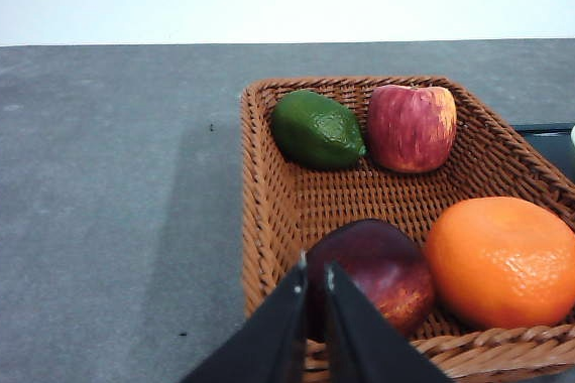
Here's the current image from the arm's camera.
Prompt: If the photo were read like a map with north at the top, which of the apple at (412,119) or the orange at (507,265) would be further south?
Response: The orange.

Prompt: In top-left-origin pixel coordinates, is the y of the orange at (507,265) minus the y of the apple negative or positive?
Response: Positive.

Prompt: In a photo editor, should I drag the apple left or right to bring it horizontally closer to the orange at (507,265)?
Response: Right.

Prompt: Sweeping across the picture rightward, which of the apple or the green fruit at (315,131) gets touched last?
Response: The apple.

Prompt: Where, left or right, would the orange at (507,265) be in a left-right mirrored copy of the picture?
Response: Left.

